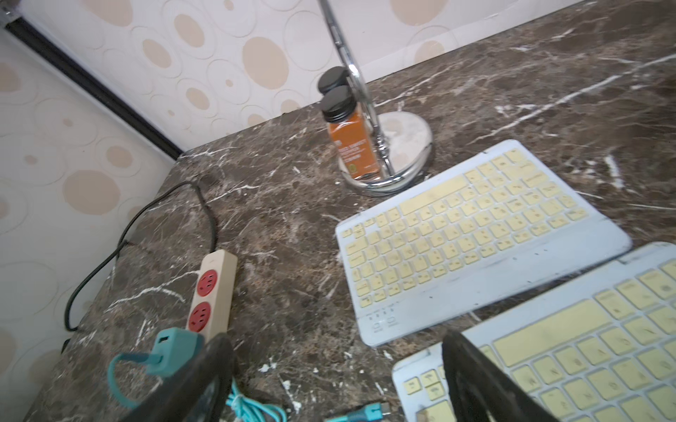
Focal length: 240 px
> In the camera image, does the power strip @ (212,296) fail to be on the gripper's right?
yes
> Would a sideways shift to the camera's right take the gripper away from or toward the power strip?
away from
